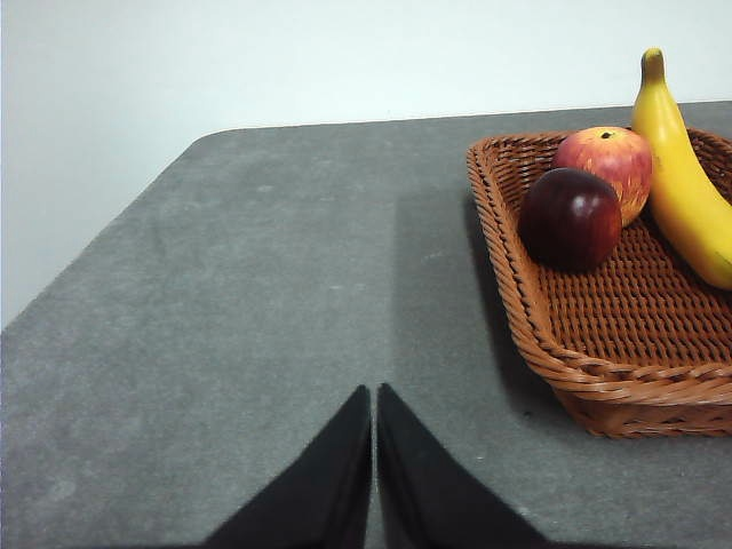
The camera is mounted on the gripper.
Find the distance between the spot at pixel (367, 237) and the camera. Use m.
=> About 0.432 metres from the camera.
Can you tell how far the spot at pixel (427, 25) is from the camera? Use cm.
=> 64.3 centimetres.
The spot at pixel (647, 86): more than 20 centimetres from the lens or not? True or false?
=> true
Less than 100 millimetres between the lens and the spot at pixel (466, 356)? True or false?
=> false
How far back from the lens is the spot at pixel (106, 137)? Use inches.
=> Looks like 28.5 inches.
